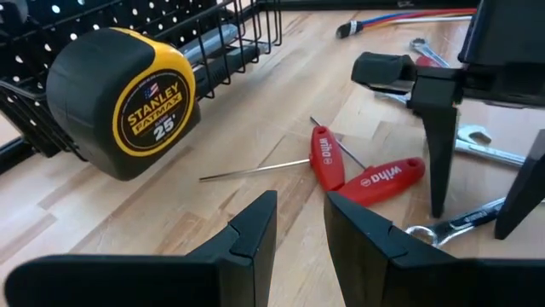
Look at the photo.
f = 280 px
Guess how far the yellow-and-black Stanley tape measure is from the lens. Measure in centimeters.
It's roughly 15.1 centimeters from the lens.

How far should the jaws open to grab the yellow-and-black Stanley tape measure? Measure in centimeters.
8.2 centimeters

